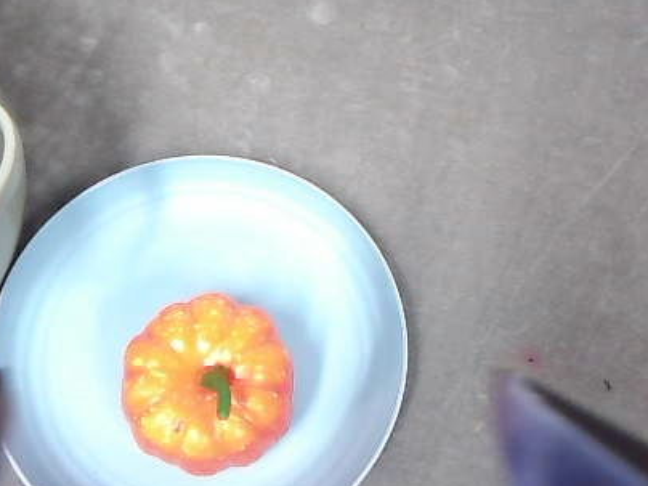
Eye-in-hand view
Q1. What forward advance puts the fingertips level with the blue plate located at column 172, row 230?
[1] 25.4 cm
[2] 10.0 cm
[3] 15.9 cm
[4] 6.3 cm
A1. [1]

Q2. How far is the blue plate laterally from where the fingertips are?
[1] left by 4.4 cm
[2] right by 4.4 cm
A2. [1]

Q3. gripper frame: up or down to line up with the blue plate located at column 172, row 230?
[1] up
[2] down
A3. [2]

